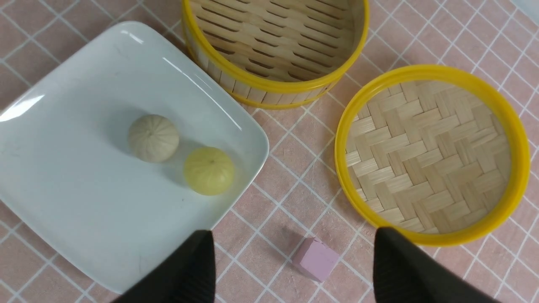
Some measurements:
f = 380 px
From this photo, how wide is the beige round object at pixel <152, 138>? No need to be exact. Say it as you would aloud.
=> Five centimetres
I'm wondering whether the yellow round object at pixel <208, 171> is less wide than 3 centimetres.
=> No
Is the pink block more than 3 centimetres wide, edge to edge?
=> Yes
